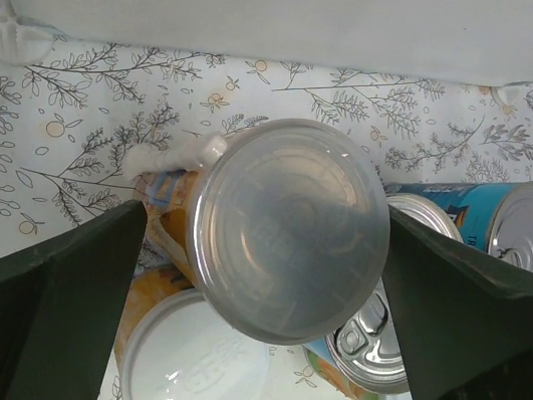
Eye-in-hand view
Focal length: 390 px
### sideways move needed to align with the pale-lidded canister?
right by 1.0 cm

### How close are the fingertips to the white-lidded jar, distance-wise?
~7.4 cm

